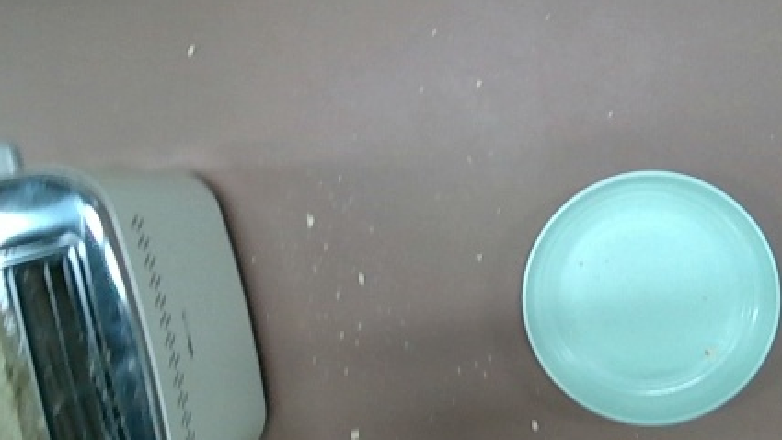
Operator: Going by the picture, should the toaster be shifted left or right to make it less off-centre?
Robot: right
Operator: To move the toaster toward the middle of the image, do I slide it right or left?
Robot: right
